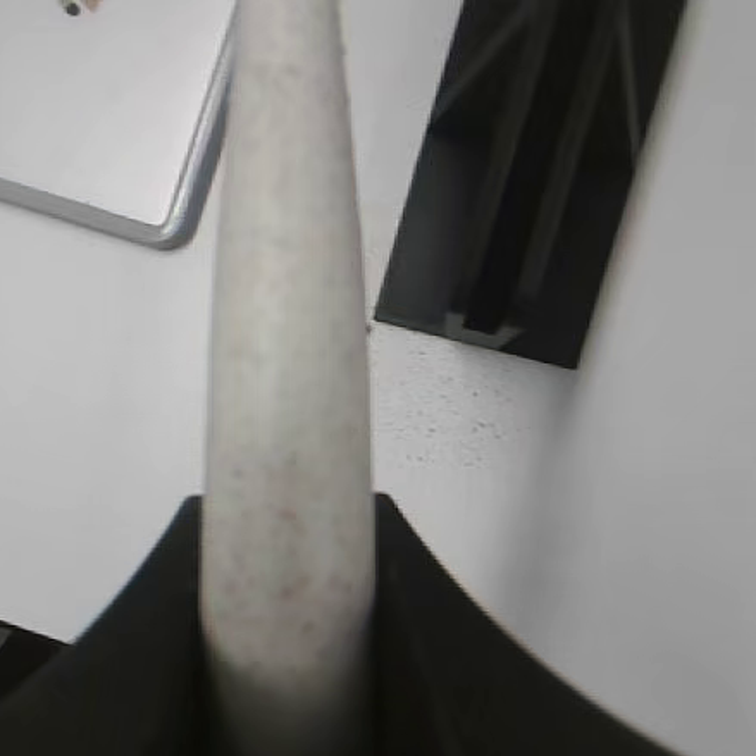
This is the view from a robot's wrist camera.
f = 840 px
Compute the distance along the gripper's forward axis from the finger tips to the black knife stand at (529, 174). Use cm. About 10.9 centimeters, forward only.
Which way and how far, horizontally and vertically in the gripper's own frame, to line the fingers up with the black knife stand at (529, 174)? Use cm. Move 6.1 centimeters right and 3.3 centimeters up.
